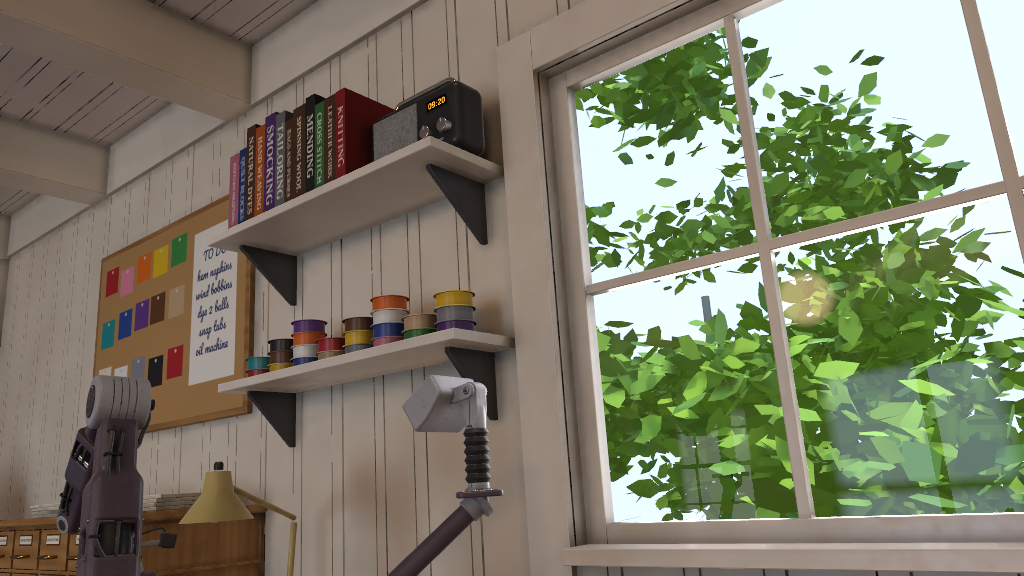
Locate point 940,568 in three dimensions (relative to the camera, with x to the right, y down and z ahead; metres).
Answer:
(0.517, 0.339, 0.920)

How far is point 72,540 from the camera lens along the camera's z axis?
1.827 m

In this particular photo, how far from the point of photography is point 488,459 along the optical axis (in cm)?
100.0

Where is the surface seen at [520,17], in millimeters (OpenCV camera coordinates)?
(18, -559, 1573)

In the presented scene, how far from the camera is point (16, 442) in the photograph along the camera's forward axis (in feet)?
9.721

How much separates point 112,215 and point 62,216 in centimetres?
42.4

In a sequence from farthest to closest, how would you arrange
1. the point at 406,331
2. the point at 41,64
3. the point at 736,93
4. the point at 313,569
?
the point at 41,64 → the point at 313,569 → the point at 406,331 → the point at 736,93

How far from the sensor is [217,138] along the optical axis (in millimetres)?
2315

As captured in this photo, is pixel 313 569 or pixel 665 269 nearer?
pixel 665 269

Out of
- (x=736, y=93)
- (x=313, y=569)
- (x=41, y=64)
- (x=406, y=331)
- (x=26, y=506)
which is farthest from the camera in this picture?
(x=26, y=506)

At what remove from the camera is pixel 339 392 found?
5.766 ft

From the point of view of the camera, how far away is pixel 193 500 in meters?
1.816

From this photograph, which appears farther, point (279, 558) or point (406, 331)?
point (279, 558)

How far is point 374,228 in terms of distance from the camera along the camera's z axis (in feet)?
5.804

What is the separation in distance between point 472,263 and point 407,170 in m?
0.229

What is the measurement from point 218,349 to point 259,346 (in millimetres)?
171

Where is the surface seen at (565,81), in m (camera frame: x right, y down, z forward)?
(0.106, -0.411, 1.515)

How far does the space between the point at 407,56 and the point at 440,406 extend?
1054mm

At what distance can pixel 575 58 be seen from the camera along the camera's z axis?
1476 millimetres

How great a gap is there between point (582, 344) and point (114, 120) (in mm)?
2036

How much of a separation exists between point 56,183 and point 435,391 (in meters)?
2.232

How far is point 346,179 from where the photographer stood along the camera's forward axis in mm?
1516

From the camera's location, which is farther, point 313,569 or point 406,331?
point 313,569
